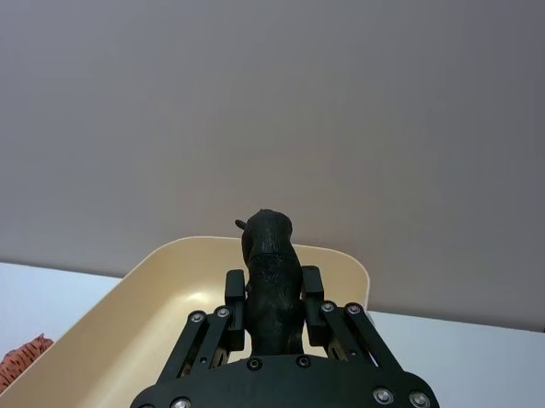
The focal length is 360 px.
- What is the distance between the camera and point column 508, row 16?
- 255 mm.
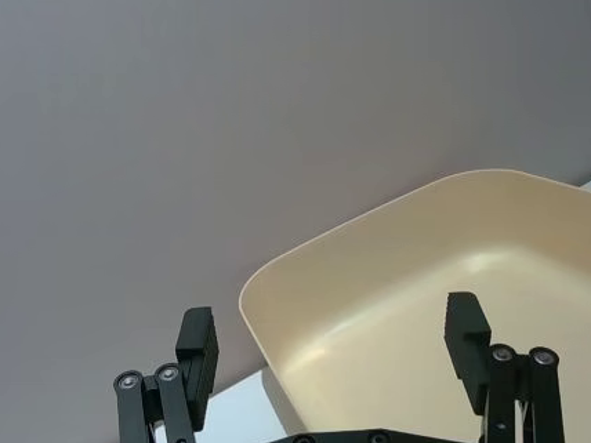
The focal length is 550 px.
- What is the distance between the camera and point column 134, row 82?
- 322 mm.
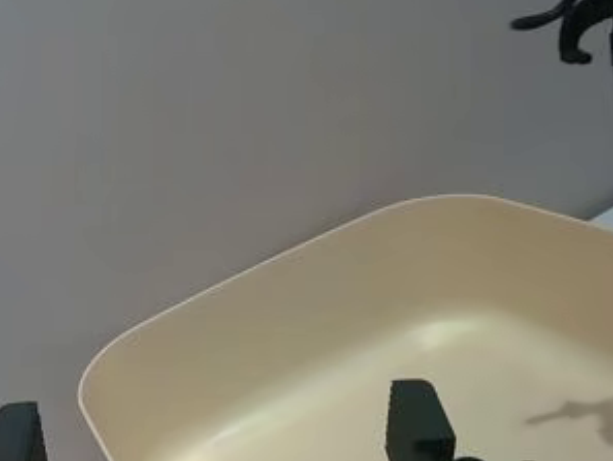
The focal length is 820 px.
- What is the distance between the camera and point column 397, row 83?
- 458 mm.
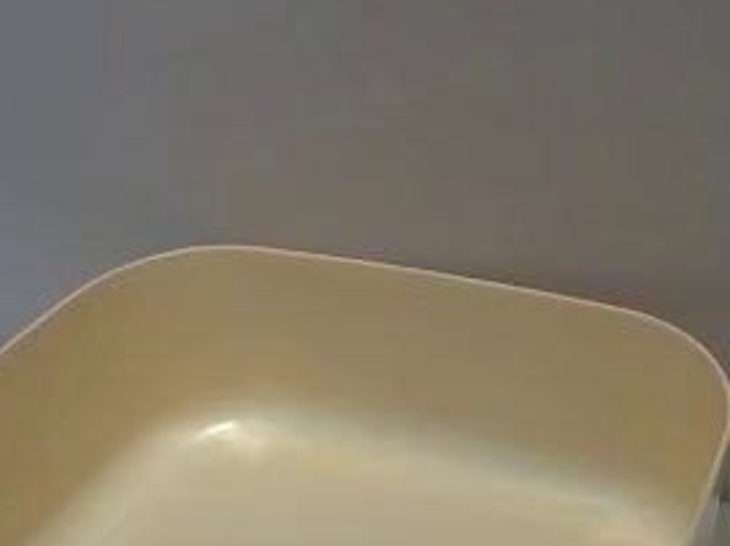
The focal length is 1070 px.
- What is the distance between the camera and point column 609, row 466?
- 370 mm.
